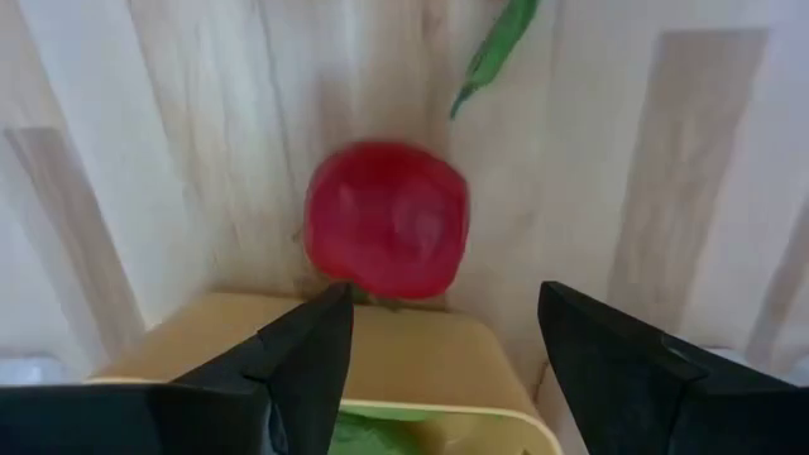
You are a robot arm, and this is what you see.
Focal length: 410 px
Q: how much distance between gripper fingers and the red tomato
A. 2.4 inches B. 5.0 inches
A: A. 2.4 inches
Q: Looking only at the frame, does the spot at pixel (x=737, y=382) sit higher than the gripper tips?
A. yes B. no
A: B. no
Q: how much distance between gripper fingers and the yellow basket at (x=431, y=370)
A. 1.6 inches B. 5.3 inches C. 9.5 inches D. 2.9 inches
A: D. 2.9 inches
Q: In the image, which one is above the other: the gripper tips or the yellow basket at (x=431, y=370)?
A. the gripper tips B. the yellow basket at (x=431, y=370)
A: A. the gripper tips
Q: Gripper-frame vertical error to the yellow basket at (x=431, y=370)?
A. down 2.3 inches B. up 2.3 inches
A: A. down 2.3 inches
